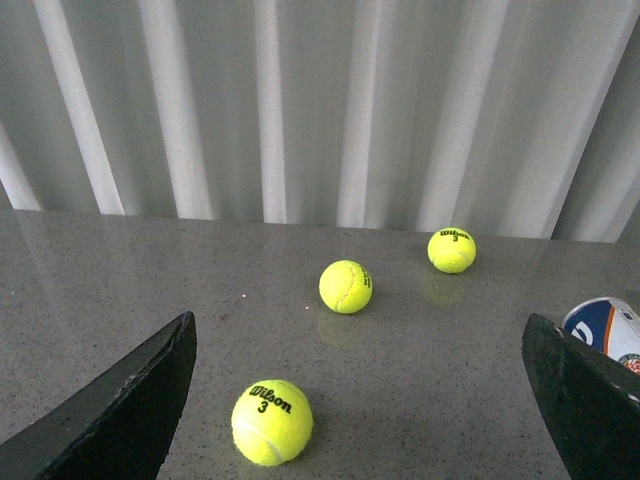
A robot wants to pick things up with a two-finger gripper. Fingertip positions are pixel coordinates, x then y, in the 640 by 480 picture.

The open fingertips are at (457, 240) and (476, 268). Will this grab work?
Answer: Yes

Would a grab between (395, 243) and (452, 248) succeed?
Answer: No

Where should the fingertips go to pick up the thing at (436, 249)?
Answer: [[425, 244], [477, 261]]

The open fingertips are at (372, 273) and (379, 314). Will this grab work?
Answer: No

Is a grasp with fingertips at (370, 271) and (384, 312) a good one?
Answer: No

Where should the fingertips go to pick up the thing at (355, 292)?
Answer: [[313, 294], [375, 281]]

